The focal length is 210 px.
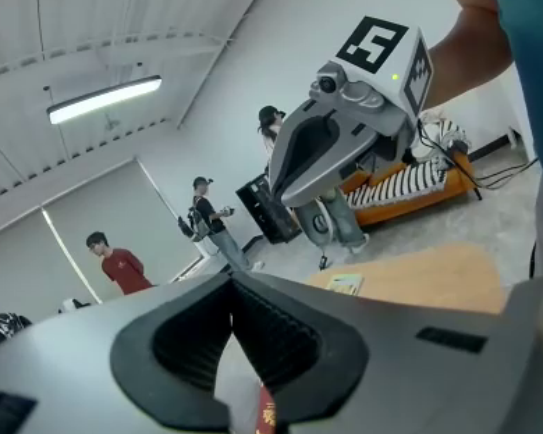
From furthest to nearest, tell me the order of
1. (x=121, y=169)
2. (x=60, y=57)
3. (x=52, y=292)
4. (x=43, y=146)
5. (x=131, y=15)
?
1. (x=121, y=169)
2. (x=52, y=292)
3. (x=43, y=146)
4. (x=131, y=15)
5. (x=60, y=57)

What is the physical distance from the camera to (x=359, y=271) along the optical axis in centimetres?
109.7

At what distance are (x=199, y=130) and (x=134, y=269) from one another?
8.064 feet

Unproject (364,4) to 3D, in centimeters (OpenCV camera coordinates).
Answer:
(100.8, -187.1, 133.1)

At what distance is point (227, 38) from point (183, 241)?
10.233 feet

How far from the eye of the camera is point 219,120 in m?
2.930

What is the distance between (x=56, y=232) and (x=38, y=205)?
1.579 ft

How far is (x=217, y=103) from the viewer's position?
8.990 feet

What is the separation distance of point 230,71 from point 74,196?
117.54 inches

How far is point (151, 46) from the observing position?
136.1 centimetres

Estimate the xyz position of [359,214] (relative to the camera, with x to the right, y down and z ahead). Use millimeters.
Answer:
(796, 0, 1920)

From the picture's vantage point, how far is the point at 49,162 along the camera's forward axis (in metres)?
1.767

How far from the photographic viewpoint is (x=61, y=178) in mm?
2058

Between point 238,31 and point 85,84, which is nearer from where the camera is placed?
point 85,84

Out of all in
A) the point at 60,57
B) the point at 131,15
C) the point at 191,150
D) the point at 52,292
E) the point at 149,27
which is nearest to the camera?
the point at 60,57

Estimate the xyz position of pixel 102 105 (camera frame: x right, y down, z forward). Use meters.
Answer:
(-1.495, -0.954, 1.302)

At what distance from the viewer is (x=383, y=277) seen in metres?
0.975

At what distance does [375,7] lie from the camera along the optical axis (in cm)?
131.8

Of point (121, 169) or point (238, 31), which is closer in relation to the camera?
point (238, 31)

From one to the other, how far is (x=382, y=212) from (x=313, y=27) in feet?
6.299

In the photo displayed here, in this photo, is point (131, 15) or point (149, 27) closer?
point (131, 15)

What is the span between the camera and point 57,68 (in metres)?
0.818

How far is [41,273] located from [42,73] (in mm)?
2686
